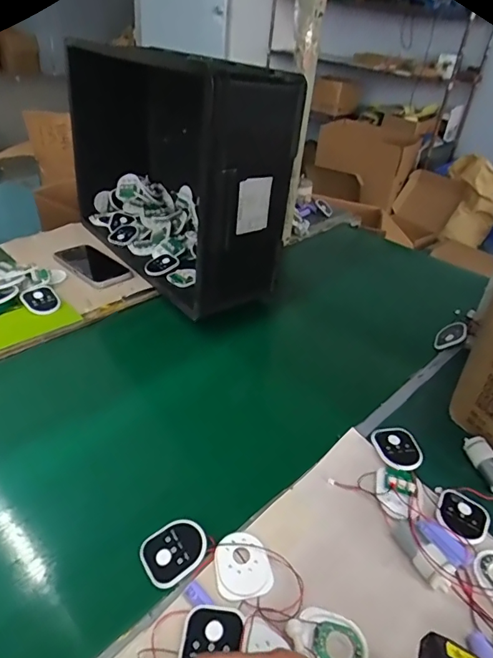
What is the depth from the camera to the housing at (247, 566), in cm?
41.1
